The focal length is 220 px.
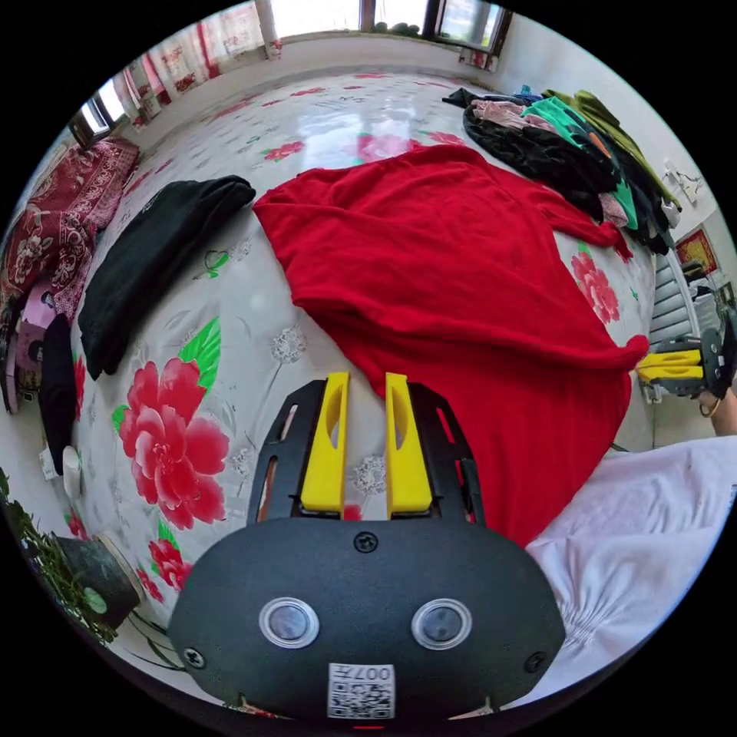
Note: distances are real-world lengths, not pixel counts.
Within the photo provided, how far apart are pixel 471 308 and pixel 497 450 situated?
0.13m

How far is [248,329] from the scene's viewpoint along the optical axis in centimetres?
18.6

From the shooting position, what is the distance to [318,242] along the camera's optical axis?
7.02 inches

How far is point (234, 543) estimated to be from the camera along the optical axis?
40 mm

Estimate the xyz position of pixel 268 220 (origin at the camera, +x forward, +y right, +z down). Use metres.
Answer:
(0.185, -0.114, -0.167)

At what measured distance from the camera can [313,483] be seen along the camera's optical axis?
0.217 ft

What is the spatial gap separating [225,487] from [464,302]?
0.29 meters

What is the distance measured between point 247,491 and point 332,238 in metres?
0.25

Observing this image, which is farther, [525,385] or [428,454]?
[525,385]

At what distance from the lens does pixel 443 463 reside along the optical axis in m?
0.07

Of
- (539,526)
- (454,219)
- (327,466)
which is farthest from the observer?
(454,219)

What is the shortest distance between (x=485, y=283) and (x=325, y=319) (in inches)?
6.39

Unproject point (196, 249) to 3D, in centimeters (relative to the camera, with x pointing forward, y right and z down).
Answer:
(18.3, -21.4, -15.0)

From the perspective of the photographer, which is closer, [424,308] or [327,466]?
[327,466]

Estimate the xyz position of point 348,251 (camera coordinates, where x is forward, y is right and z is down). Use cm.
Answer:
(18.2, -2.2, -11.3)

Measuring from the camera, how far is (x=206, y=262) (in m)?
0.20

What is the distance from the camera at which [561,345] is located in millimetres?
172

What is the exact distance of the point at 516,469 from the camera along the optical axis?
0.533 ft

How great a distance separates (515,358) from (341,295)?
16.8 centimetres

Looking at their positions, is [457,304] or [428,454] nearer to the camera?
[428,454]

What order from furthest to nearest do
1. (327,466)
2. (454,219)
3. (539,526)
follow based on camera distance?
(454,219) > (539,526) > (327,466)

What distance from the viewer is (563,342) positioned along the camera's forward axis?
0.18 m

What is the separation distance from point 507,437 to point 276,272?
27.7 cm
